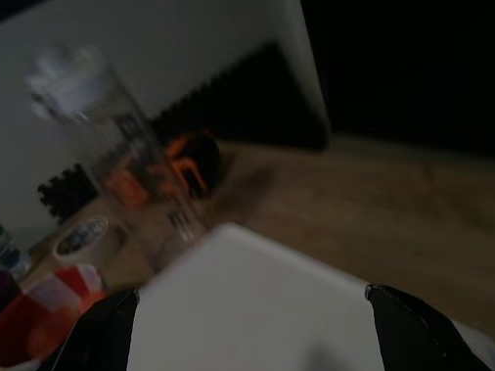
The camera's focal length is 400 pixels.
**Question:** In this picture, how far from the camera is the white lid? Round it. Tell me briefly.
**Answer:** That's 13 inches.

**Question:** How wide does the hand have to open to take the white lid? Round it. Tell me briefly.
**Answer:** 3 inches, roughly.

